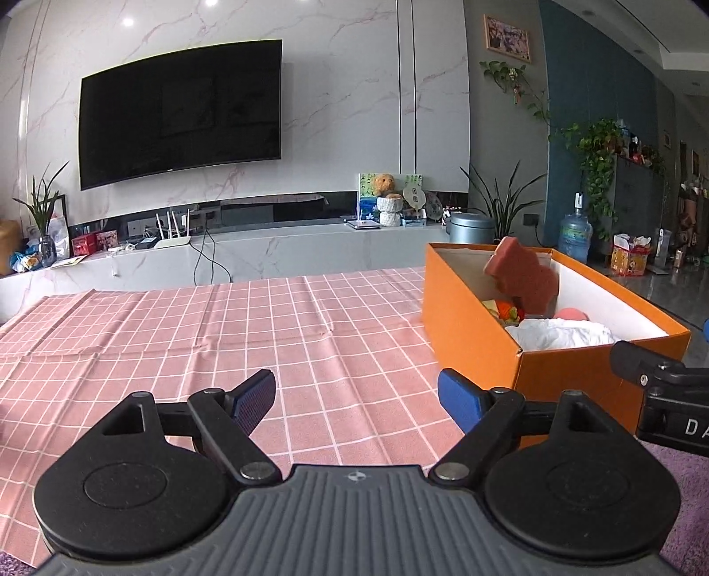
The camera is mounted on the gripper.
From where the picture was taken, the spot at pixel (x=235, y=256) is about 61 inches away.
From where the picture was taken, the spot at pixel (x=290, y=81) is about 60 inches away.
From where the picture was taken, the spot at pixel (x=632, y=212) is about 81 inches away.
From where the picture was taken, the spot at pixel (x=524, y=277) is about 17 inches away.
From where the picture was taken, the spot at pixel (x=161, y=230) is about 63 inches away.
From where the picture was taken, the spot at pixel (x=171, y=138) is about 55 inches away.
